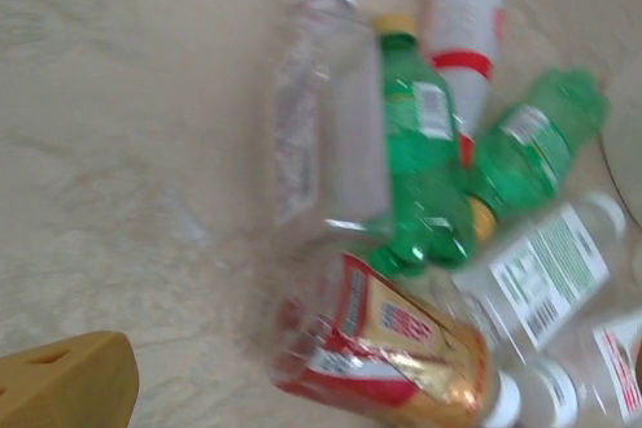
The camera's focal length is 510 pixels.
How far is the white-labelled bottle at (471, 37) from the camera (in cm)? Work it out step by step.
Actual size ~ 5.4 cm
Edges: (424, 32), (500, 41)
Apparent size = sqrt((500 - 424)**2 + (41 - 32)**2) = 77 px
Distance from the camera = focal length * actual size / apparent size = 510 * 5.4 / 77 = 35.8 cm
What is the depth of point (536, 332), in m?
0.284
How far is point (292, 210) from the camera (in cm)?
24.2
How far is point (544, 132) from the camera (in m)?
0.327
